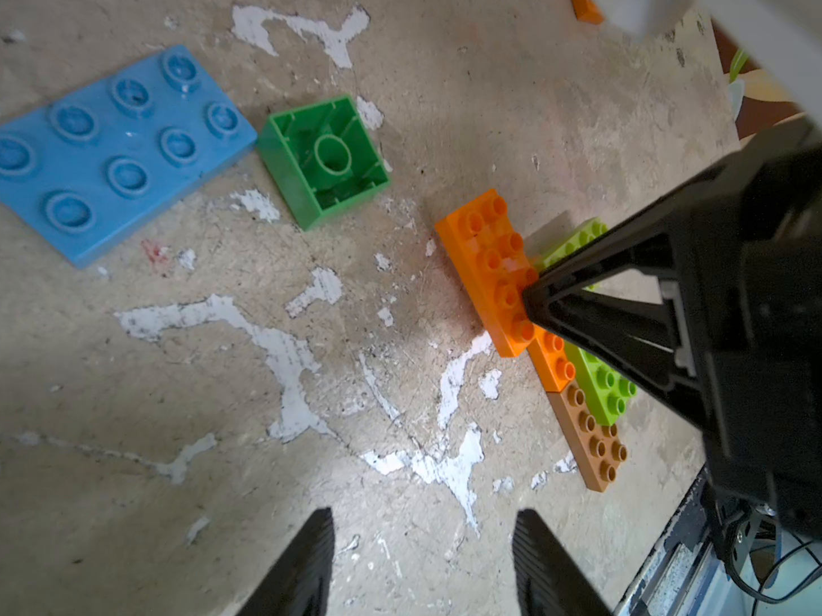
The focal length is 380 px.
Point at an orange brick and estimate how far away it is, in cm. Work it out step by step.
Position in the image: (483, 245)
Endpoints: (464, 205), (532, 338)
Size in pixels = sqrt((532 - 464)**2 + (338 - 205)**2) = 149 px
True size ~ 6.1 cm
Depth = focal length * true size / size in pixels = 380 * 6.1 / 149 = 15.6 cm
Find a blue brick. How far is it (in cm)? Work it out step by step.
Position in the image: (97, 161)
Endpoints: (14, 211), (208, 75)
Size in pixels = sqrt((208 - 14)**2 + (211 - 75)**2) = 237 px
True size ~ 6.3 cm
Depth = focal length * true size / size in pixels = 380 * 6.3 / 237 = 10.1 cm
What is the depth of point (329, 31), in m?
0.16
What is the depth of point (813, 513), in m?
0.07
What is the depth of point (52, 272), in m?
0.10
